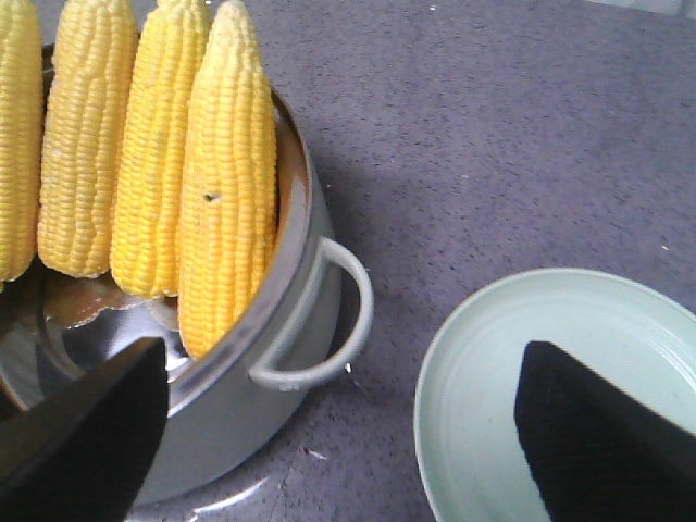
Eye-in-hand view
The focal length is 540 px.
If the goal is alignment with the green plate at <620, 326>, is the correct sideways move for the gripper right or left?
Answer: right
Compared to the corn at <98, 29>, which way vertically is the green plate at <620, 326> in the image, down or up?
Answer: down
Does a leftward translation of the gripper move it toward the corn at <98, 29>?
Answer: yes
